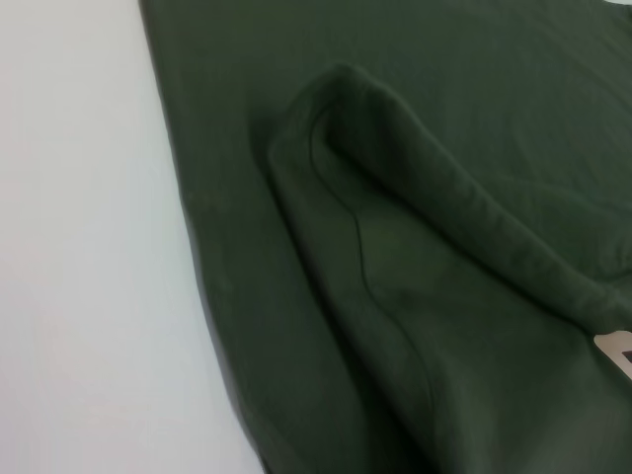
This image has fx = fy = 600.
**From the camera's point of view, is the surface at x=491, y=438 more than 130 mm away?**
yes

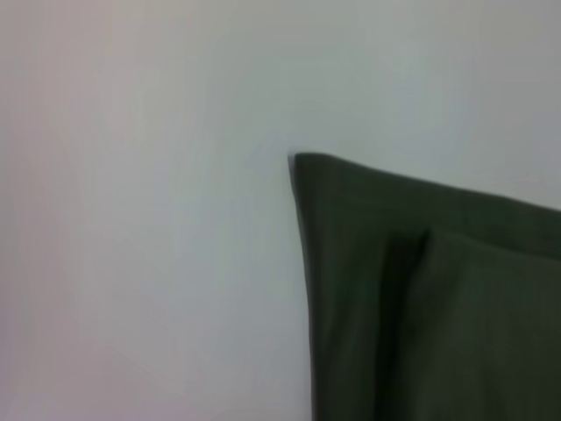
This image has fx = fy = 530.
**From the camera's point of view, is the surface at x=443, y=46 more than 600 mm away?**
no

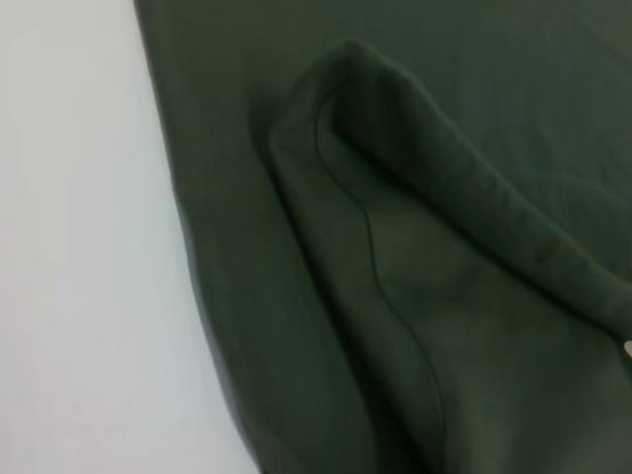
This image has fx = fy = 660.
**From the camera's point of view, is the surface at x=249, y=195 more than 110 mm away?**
yes

